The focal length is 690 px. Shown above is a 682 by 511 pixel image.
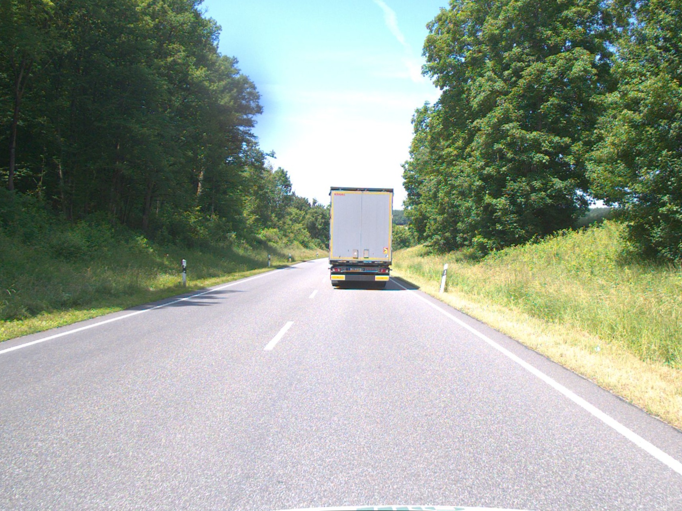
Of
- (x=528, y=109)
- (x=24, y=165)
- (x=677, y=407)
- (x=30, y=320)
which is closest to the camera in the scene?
(x=677, y=407)

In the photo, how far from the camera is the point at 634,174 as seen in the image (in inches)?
784

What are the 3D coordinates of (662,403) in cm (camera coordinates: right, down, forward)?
(318, 140, 666)

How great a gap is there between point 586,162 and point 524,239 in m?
5.34

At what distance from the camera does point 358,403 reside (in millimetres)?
7067

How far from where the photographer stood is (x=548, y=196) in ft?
123

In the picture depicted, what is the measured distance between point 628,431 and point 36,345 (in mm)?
9001

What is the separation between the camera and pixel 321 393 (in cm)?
749

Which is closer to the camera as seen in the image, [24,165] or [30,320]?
[30,320]

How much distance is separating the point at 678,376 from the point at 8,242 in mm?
23334

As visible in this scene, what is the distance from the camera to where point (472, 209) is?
42446 mm

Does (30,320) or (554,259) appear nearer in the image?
(30,320)

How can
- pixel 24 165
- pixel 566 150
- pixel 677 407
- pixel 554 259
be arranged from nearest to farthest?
pixel 677 407, pixel 554 259, pixel 566 150, pixel 24 165

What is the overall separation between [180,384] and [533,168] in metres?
33.4

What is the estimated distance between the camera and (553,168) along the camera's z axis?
3655 centimetres

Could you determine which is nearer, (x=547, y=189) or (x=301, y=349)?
(x=301, y=349)

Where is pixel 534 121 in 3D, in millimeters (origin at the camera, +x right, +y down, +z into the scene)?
(10371, -6861, 36438)

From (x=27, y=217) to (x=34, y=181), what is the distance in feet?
42.9

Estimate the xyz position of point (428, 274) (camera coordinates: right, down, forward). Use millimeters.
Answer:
(5299, 1116, 41704)

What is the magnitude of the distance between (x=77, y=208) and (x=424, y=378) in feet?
120

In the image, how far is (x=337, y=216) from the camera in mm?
26930

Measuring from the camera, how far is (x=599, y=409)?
22.0ft

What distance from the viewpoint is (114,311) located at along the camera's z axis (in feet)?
54.5
